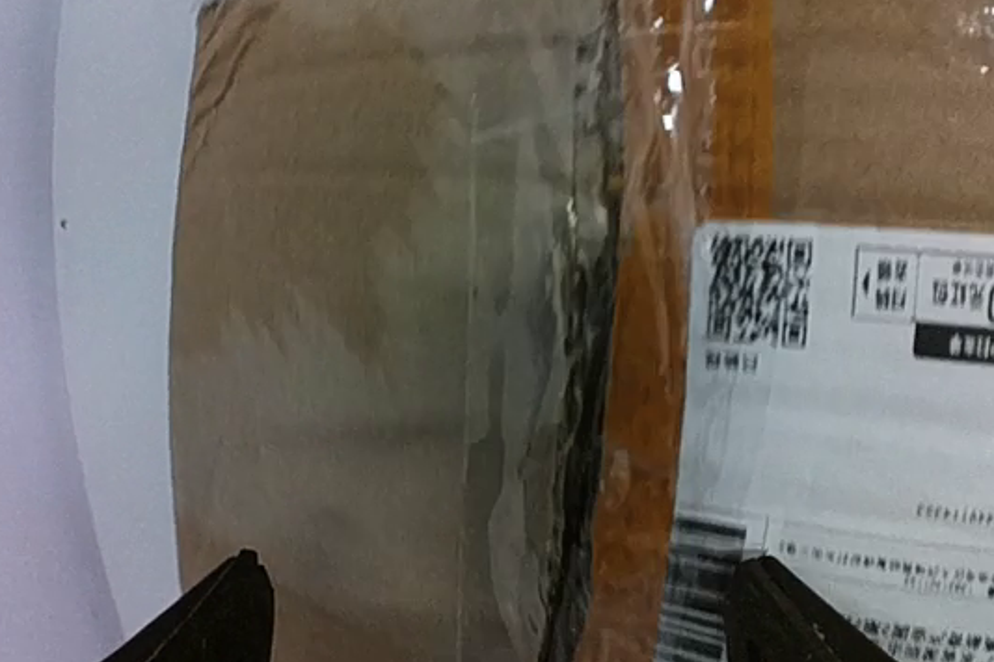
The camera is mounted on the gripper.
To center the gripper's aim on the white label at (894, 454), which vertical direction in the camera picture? Up
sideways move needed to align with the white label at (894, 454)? Right by 5.7 cm
